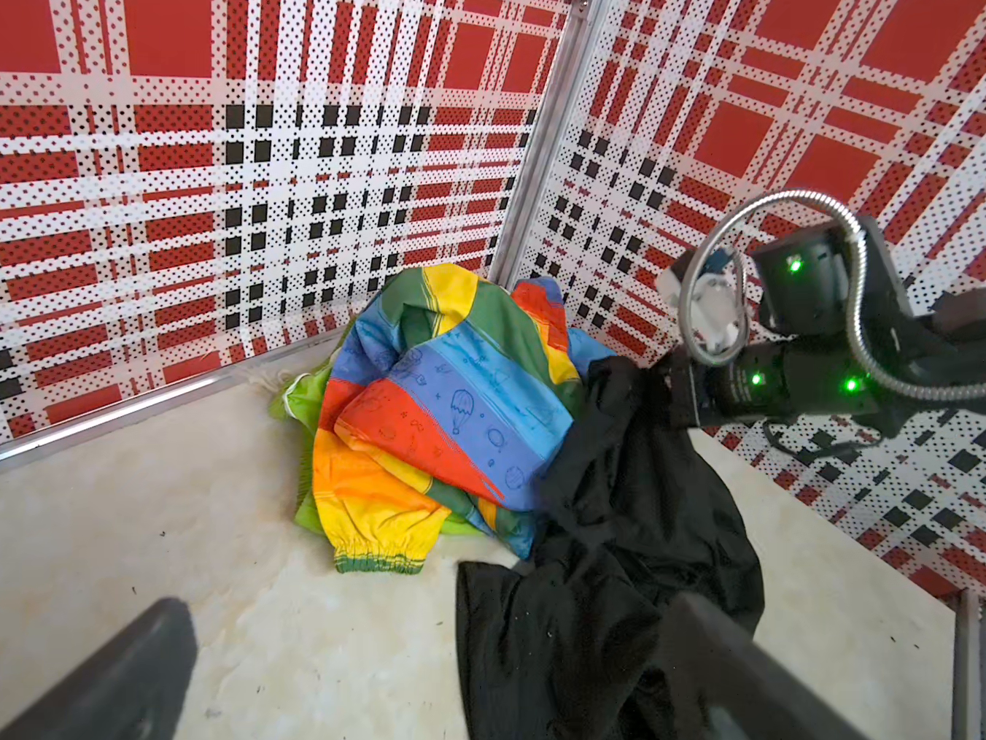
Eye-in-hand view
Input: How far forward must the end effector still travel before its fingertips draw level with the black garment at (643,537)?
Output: around 26.1 cm
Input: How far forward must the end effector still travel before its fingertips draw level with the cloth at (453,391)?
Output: around 32.2 cm
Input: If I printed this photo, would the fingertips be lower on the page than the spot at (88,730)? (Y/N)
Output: N
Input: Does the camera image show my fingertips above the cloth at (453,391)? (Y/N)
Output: N
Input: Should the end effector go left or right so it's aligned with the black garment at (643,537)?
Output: right
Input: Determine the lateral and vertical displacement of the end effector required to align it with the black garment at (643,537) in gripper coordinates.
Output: 20.0 cm right / 25.7 cm down
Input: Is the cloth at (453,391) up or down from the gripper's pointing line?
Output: down
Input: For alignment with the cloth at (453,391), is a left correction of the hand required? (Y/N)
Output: N
